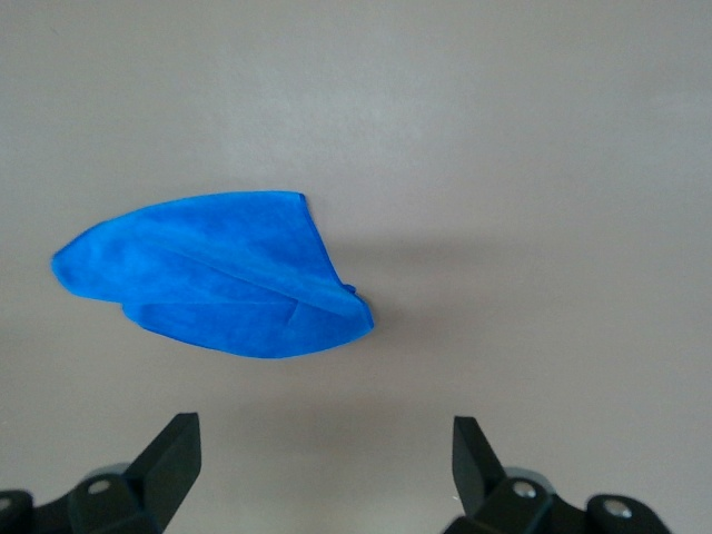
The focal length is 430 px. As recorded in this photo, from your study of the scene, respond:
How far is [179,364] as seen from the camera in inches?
19.58

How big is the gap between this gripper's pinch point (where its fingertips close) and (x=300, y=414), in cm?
37.3

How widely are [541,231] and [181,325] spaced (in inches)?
16.30

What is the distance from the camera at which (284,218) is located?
18.00 inches

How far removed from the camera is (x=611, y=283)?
0.486m

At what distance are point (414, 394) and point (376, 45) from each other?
15.14 inches

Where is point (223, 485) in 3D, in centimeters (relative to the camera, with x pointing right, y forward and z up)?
(-16.9, 53.2, -27.0)

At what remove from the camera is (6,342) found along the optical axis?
19.11 inches

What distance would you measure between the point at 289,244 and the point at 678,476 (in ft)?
1.858

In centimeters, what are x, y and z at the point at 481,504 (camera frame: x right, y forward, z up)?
(3.1, 10.7, -5.9)

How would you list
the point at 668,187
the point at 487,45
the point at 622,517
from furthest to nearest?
the point at 668,187
the point at 487,45
the point at 622,517

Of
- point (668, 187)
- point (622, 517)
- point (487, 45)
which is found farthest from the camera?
point (668, 187)

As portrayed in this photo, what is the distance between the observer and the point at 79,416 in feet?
1.664

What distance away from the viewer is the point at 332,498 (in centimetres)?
53.9

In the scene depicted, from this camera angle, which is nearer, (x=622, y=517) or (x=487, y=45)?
(x=622, y=517)

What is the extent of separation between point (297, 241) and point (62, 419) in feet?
1.171

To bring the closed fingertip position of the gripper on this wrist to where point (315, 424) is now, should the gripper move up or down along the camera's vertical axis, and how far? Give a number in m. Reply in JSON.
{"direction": "down", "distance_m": 0.128}

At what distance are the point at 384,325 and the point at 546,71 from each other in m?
0.317

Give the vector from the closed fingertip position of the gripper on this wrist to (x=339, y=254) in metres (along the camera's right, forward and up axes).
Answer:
(-0.010, 0.310, 0.076)

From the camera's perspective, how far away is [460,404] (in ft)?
1.687

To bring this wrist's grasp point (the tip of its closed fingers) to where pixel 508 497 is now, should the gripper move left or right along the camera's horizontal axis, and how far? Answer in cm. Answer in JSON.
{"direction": "right", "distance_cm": 4.6}

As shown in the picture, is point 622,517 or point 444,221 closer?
point 622,517

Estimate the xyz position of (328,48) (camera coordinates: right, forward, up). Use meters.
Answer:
(-0.030, 0.427, 0.220)

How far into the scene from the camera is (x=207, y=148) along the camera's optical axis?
0.446m

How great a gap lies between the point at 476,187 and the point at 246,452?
41.2 cm

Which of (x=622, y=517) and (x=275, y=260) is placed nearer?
(x=622, y=517)

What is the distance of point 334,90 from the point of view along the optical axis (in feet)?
1.429
